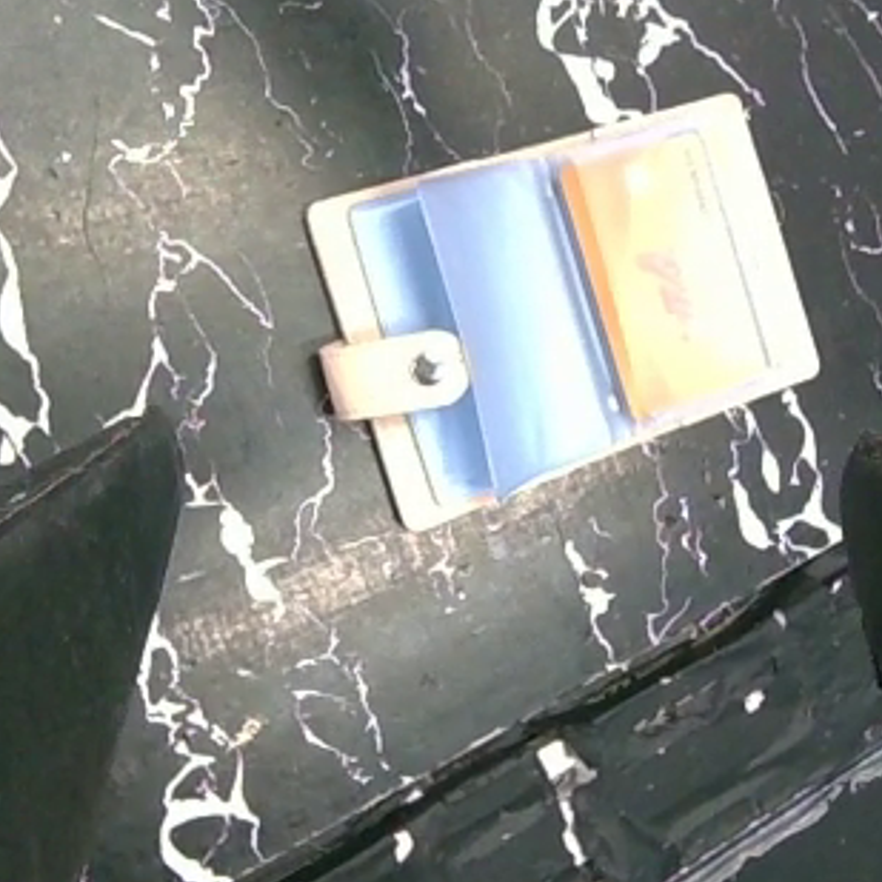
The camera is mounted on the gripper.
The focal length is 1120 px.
1. Distance of the gold card from the lens? Reply in plain English.
The distance from the camera to the gold card is 0.369 m.
2. How long would the gold card be if I held it up to a ruler? Reply in plain English.
Taking its longest dimension, the gold card measures about 0.087 m.
